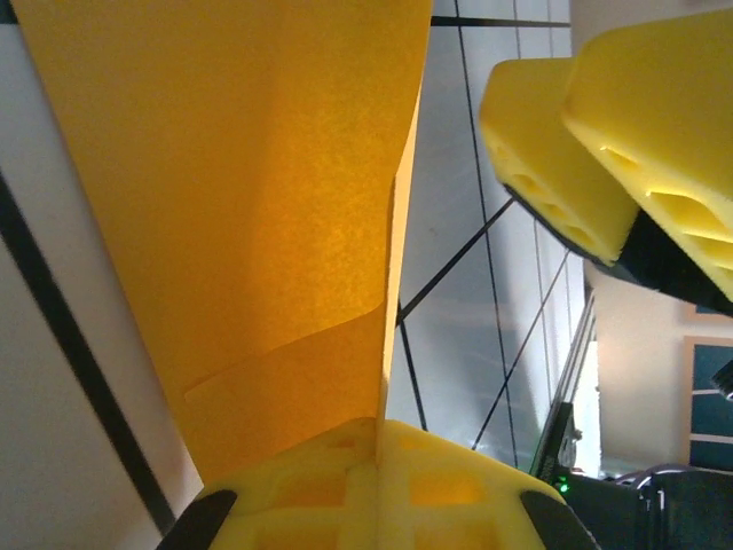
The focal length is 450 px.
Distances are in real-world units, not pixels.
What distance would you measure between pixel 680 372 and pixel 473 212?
0.520m

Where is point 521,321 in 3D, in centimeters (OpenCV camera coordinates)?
(10.6, 2.9, 30.5)

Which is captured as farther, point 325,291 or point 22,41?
point 325,291

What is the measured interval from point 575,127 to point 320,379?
0.082 metres

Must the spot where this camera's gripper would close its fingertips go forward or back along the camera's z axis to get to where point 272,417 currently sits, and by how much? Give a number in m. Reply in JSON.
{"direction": "forward", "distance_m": 0.019}

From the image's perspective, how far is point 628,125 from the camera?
0.071 m

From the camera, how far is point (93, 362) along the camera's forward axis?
0.259 ft

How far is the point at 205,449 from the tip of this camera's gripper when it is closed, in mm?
36

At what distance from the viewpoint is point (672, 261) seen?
13.2 centimetres

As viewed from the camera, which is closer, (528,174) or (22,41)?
(22,41)

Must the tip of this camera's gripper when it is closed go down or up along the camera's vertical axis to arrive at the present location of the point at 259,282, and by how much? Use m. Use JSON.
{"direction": "up", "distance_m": 0.033}

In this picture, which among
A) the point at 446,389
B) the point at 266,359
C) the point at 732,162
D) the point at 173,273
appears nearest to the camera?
the point at 732,162

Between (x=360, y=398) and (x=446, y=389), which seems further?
(x=446, y=389)

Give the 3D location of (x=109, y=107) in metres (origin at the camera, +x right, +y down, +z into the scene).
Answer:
(-0.045, -0.030, 0.079)

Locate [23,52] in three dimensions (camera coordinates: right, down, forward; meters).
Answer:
(-0.053, -0.035, 0.070)

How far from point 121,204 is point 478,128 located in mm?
190

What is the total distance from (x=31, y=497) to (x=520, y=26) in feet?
1.089

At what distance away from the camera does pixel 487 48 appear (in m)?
0.240

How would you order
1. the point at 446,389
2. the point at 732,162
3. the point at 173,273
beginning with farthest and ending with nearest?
the point at 446,389 > the point at 173,273 > the point at 732,162

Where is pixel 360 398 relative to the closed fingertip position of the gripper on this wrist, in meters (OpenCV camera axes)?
(-0.003, -0.002, 0.026)

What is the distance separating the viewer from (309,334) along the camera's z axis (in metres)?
0.121

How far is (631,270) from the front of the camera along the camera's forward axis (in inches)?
5.14

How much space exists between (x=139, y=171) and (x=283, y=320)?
1.94 inches

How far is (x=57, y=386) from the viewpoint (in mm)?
74

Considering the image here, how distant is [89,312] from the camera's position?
0.257ft

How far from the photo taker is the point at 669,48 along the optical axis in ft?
0.224

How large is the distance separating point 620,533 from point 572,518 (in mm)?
325
